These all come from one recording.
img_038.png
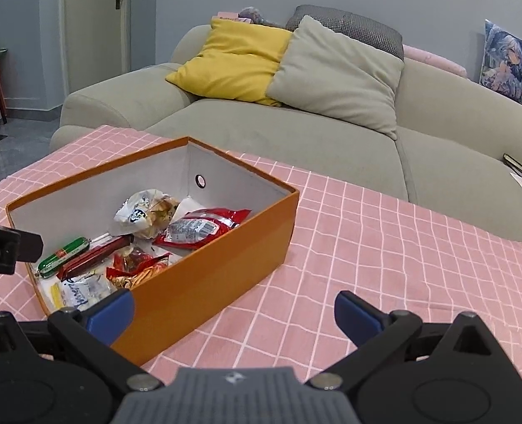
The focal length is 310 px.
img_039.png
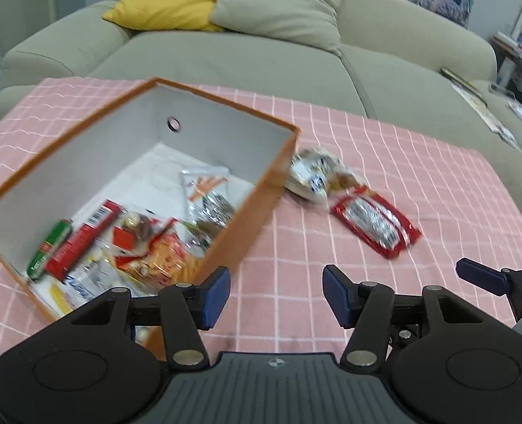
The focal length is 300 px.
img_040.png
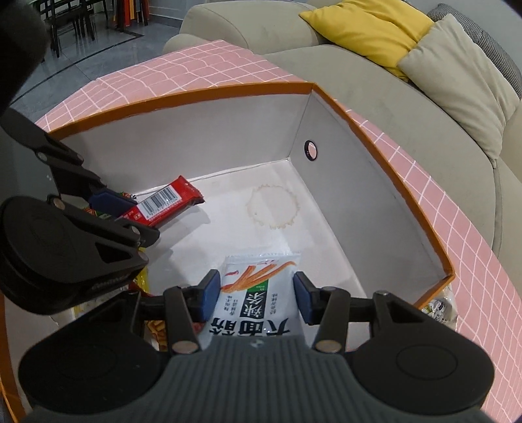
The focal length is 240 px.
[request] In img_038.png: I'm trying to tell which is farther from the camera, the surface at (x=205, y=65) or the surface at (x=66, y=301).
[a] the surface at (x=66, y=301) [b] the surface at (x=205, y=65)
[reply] b
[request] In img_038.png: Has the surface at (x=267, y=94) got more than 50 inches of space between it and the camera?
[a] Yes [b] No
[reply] b
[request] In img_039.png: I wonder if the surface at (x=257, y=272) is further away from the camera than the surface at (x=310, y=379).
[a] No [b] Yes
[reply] b
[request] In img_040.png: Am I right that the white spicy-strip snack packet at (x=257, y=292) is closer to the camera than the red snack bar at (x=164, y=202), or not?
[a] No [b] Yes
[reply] b
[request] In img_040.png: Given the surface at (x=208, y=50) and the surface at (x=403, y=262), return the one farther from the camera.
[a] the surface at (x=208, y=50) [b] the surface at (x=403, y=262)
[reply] a
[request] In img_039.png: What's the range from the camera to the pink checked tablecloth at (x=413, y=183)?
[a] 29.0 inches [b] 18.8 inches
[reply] b
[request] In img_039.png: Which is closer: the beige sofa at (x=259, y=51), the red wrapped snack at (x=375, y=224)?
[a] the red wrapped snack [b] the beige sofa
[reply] a
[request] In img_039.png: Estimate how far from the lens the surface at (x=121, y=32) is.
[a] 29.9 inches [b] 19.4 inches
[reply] a
